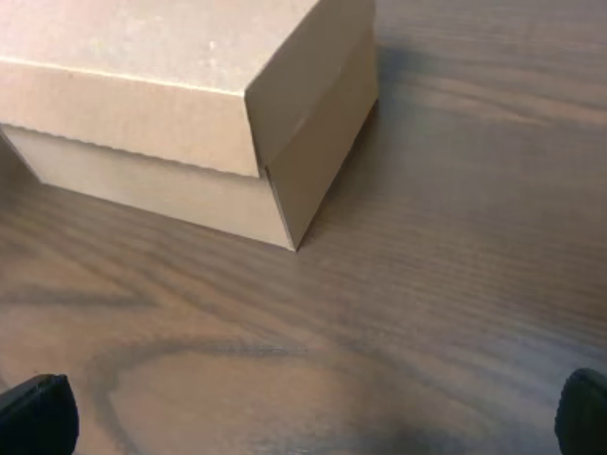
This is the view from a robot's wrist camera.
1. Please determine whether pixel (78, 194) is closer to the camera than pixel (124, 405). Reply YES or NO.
NO
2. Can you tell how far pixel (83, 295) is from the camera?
Approx. 28.0cm
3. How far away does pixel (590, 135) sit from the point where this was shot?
Approx. 28.6cm
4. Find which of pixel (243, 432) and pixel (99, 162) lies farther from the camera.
Pixel (99, 162)
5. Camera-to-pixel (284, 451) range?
Approx. 21.0cm
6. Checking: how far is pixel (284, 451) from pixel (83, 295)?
Approx. 14.3cm
